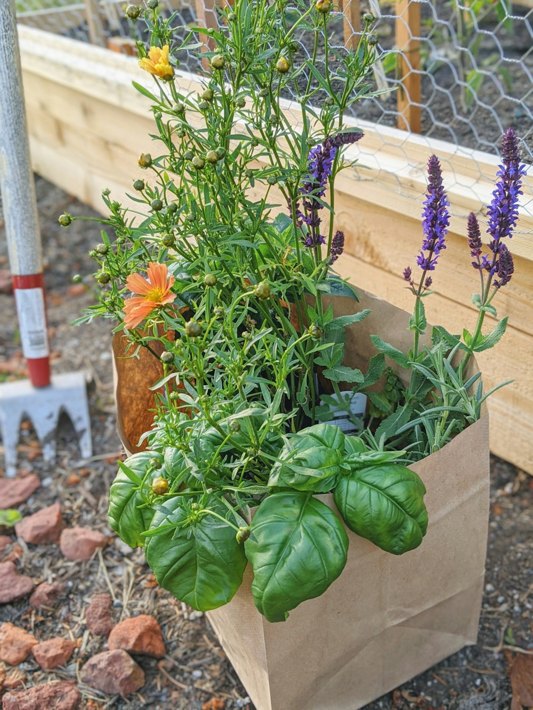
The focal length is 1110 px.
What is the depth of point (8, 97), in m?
1.204
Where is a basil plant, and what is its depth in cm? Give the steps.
Location: (263, 513)
Edge pixels: (110, 521), (423, 502)
Apparent span = √((423 − 110)² + (521 − 502)²) = 314 px
Real span ≈ 24.6 cm
Depth = focal length × real span ÷ apparent span = 1110 × 24.6 ÷ 314 = 87.0 cm
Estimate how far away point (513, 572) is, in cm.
118.4
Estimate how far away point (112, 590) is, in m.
1.198
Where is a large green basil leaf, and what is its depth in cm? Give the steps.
Location: (293, 552)
Edge pixels: (274, 620), (308, 494)
Apparent span = √((308 − 274)² + (620 − 494)²) = 131 px
Real span ≈ 10.1 cm
Depth = focal length × real span ÷ apparent span = 1110 × 10.1 ÷ 131 = 85.6 cm
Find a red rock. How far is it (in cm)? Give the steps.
Location: (113, 673)
Edge pixels: (82, 669), (144, 677)
Apparent span = √((144 − 82)² + (677 − 669)²) = 63 px
Real span ≈ 6.1 cm
Depth = focal length × real span ÷ apparent span = 1110 × 6.1 ÷ 63 = 107.5 cm
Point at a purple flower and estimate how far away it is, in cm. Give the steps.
Location: (507, 190)
Edge pixels: (492, 250), (513, 129)
Apparent span = √((513 − 492)² + (250 − 129)²) = 123 px
Real span ≈ 9.9 cm
Depth = focal length × real span ÷ apparent span = 1110 × 9.9 ÷ 123 = 89.3 cm
